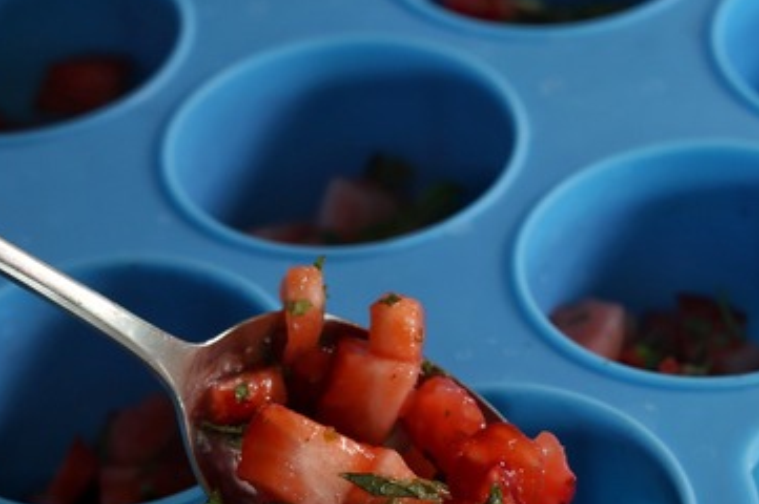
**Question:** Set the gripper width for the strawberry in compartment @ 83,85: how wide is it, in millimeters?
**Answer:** approximately 11 mm

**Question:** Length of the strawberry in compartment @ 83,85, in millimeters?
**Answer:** approximately 19 mm

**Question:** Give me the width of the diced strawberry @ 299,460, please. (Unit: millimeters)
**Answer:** approximately 12 mm

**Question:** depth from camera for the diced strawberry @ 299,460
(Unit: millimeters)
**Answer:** approximately 350 mm

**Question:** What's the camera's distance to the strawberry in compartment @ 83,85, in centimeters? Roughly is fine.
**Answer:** approximately 48 cm

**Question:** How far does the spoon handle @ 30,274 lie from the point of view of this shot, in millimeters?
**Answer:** approximately 359 mm

